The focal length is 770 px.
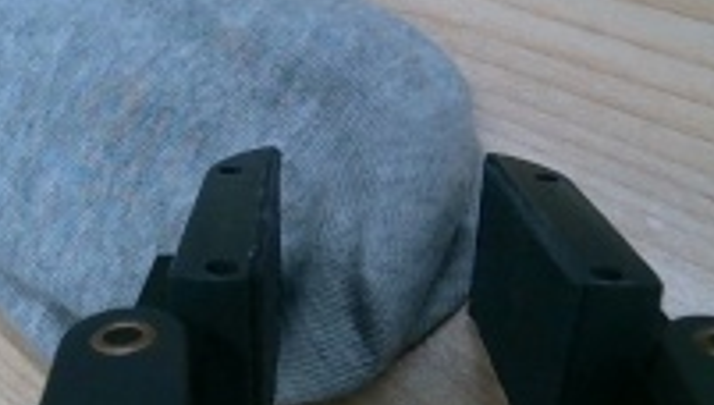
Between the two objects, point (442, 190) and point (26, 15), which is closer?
point (442, 190)

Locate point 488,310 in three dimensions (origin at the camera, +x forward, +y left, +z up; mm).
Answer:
(91, -15, -13)

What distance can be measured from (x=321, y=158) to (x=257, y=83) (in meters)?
0.017

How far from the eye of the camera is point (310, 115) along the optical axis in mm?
106

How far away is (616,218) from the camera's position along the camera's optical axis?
0.117 metres

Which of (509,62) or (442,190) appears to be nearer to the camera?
(442,190)

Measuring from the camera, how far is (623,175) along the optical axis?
120 millimetres

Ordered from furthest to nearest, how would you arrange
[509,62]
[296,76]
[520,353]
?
[509,62]
[296,76]
[520,353]

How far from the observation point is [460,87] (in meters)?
0.110

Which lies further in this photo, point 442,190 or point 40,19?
point 40,19

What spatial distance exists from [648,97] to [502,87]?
0.075 feet

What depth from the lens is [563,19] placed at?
0.133 meters

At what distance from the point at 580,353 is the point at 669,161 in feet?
0.200

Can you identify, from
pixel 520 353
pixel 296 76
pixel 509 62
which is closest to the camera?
pixel 520 353

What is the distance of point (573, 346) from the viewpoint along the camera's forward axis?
0.070 m

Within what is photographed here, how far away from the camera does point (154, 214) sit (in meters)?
0.103

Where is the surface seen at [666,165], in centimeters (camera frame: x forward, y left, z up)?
(12.0, -4.7, 0.6)

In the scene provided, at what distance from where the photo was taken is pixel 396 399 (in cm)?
10.3

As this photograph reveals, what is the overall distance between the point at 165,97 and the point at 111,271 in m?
0.027

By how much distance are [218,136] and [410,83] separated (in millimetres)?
28

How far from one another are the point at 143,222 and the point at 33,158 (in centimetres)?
2.2

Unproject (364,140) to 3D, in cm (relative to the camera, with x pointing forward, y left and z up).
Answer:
(10.3, -0.1, 0.8)

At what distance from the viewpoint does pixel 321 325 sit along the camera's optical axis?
9.4 centimetres
